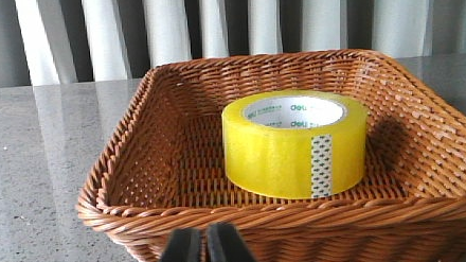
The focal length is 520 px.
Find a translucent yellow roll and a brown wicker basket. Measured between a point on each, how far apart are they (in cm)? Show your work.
Translucent yellow roll: pixel (292, 142), depth ~ 35.0 cm
Brown wicker basket: pixel (441, 185), depth ~ 33.7 cm
Offset across the image ~ 9.7 cm
Depth offset = 35.0 - 33.7 = 1.3 cm
Straight-line distance = sqrt(offset across the image**2 + depth offset**2) = sqrt(9.7**2 + 1.3**2) = 9.8 cm
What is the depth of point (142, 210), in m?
0.272
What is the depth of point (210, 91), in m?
0.555
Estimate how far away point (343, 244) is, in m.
0.270
